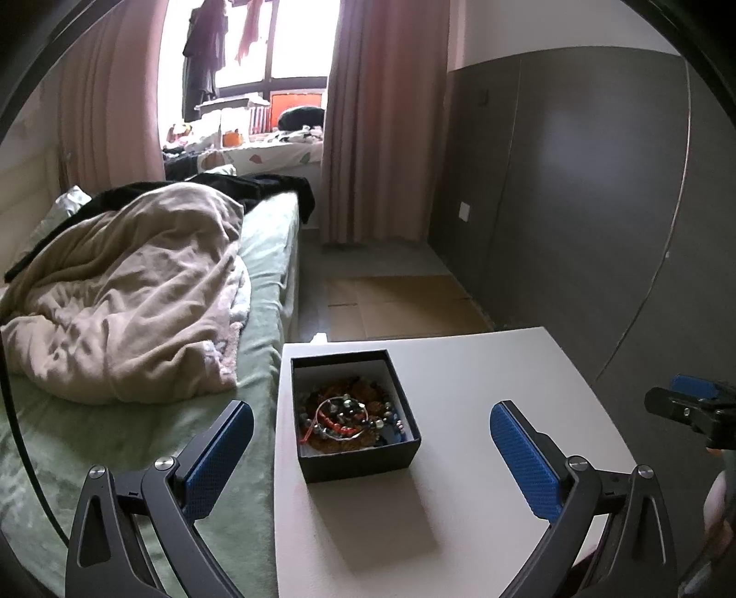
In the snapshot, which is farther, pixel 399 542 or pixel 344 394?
pixel 344 394

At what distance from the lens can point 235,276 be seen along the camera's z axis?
0.488 m

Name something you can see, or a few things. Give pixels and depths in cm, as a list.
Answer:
- bed [262, 258]: 60.8 cm
- open black box [357, 460]: 21.7 cm

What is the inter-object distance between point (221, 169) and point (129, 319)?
46.80 inches

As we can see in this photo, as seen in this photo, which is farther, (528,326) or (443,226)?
(443,226)

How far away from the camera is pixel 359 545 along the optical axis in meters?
0.187

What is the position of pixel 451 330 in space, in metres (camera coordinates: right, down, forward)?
(0.337, 0.044, 1.133)

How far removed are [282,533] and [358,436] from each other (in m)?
0.119

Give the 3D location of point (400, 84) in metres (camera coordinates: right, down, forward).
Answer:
(0.163, -1.266, 1.128)

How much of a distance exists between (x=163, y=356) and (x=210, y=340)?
0.257 ft

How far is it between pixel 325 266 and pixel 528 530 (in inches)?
57.52

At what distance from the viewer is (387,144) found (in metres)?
1.335

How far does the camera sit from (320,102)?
5.838 feet

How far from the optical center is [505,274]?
41.24 inches

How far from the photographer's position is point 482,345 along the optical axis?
0.407m

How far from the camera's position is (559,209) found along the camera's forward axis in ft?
2.337

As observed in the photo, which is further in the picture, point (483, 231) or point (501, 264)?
point (483, 231)

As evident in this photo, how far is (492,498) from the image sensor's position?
0.733 ft
